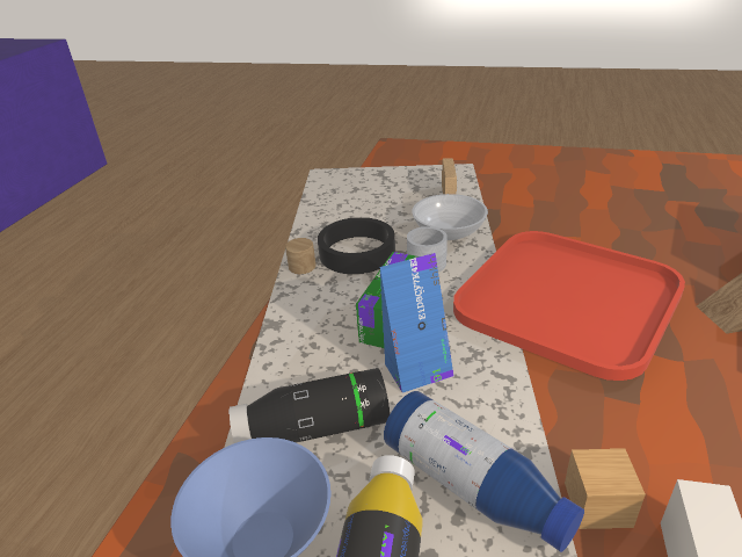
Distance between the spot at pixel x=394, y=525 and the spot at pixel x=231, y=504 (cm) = 12.2
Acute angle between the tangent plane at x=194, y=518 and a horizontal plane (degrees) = 58
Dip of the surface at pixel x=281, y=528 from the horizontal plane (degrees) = 0
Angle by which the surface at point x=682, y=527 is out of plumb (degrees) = 0
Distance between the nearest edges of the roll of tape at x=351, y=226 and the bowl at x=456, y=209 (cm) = 3.1
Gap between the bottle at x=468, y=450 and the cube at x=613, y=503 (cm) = 0.5
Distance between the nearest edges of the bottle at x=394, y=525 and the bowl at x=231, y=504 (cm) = 1.4
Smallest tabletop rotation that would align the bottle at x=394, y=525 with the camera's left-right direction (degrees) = 80
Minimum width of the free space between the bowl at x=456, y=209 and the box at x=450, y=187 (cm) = 2.1
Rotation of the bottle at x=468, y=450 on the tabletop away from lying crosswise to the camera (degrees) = 44
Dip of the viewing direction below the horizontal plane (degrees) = 34
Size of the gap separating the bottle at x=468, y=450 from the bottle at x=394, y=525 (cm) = 0.9
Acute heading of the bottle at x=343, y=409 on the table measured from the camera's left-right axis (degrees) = 13
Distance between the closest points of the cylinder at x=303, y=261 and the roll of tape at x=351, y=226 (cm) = 0.7
